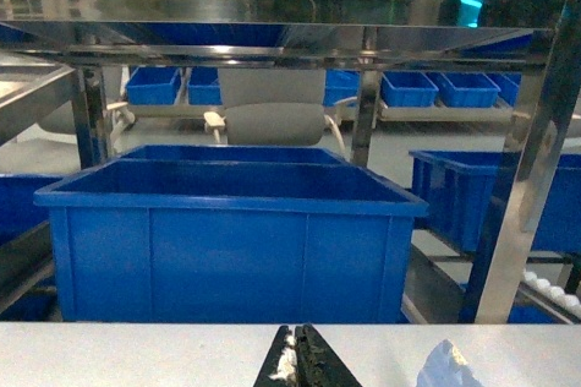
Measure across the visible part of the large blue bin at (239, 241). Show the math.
True span ≈ 43.9 cm
Edge pixels: (53, 239), (409, 244)
Span in the image = √((409 - 53)² + (244 - 239)²) = 356 px
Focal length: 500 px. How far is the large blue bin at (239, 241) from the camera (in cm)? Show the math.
Distance from the camera = focal length · true span / span in the image = 500 · 43.9 / 356 = 61.7 cm
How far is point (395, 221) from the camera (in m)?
0.60
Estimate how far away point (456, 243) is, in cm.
103.2
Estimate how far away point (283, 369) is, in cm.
8.3
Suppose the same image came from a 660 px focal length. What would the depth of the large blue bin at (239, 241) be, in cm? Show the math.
Distance from the camera = focal length · true span / span in the image = 660 · 43.9 / 356 = 81.4 cm
